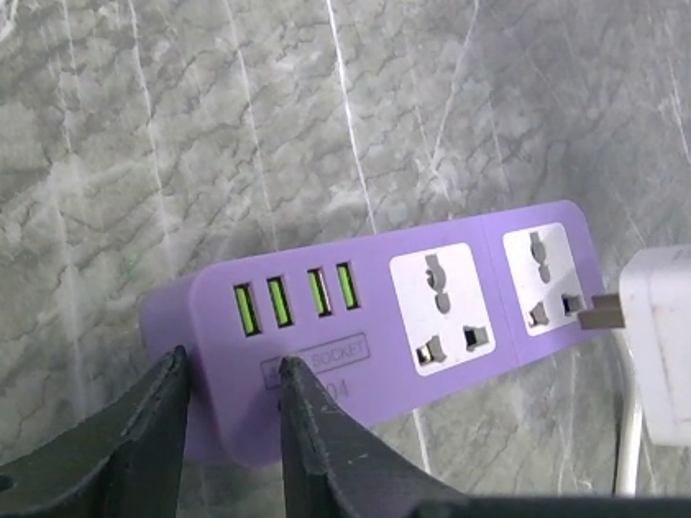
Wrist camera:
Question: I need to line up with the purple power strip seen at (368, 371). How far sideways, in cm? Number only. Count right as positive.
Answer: 3.4

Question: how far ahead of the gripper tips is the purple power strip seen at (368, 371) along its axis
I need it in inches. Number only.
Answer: 0.3

